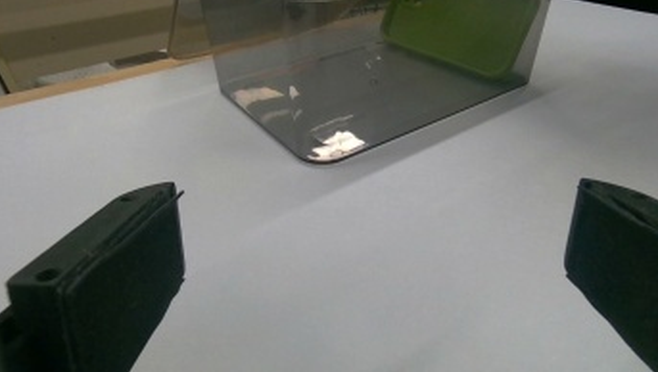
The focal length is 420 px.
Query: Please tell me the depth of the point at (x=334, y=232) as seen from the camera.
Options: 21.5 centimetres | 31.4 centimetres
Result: 21.5 centimetres
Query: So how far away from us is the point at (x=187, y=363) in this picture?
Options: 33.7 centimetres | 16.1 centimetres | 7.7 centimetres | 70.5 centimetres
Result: 16.1 centimetres
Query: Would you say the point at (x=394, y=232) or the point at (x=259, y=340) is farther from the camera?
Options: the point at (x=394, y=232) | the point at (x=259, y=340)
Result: the point at (x=394, y=232)
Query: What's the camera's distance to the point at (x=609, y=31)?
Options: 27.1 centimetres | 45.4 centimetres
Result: 45.4 centimetres
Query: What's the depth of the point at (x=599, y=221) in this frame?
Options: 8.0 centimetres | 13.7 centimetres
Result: 8.0 centimetres
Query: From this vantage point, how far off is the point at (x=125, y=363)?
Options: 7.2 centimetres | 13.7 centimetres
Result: 7.2 centimetres
